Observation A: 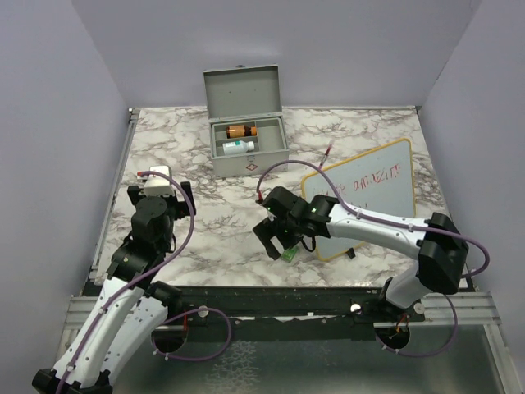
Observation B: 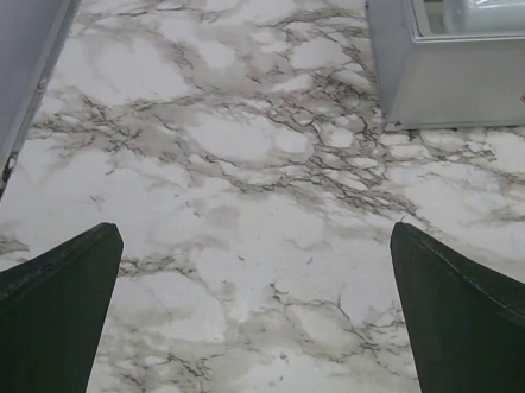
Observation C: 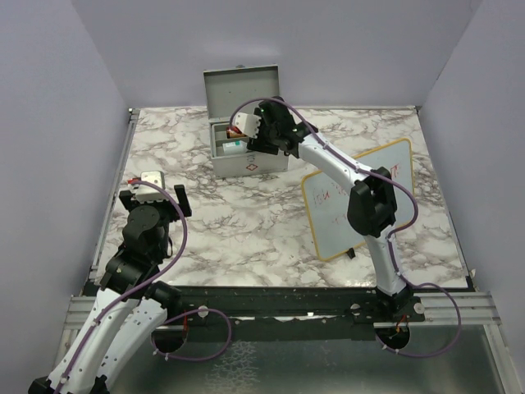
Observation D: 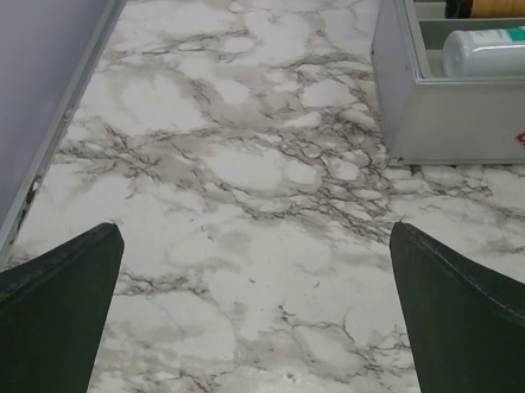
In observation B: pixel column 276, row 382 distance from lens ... 0.34 m
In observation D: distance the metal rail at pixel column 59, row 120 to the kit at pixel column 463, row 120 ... 0.41 m
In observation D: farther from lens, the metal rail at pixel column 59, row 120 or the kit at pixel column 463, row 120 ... the metal rail
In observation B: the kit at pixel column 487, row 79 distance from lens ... 0.35 m
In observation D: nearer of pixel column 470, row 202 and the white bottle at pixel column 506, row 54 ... the white bottle at pixel column 506, row 54
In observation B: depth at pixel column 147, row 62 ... 0.47 m
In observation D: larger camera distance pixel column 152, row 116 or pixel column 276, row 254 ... pixel column 152, row 116
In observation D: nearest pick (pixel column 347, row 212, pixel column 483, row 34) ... pixel column 483, row 34
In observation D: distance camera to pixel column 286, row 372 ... 0.36 m
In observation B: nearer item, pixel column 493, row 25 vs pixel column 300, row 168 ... pixel column 493, row 25
